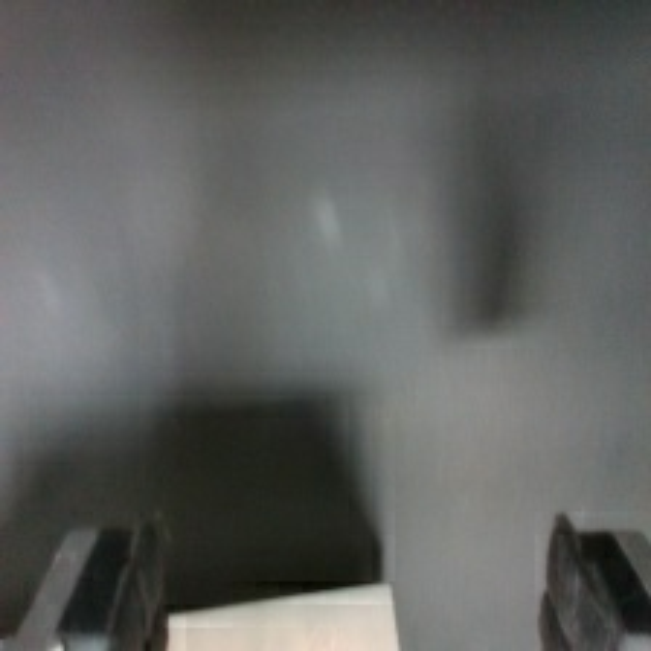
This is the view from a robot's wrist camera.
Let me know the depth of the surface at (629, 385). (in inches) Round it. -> I'd say 5 inches.
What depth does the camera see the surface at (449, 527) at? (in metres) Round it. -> The surface at (449, 527) sits about 0.13 metres away.
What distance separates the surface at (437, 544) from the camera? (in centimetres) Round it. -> 13 centimetres or so.
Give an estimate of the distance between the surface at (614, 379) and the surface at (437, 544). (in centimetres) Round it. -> About 5 centimetres.
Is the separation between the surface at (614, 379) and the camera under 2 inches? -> no
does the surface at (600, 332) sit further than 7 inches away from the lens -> no
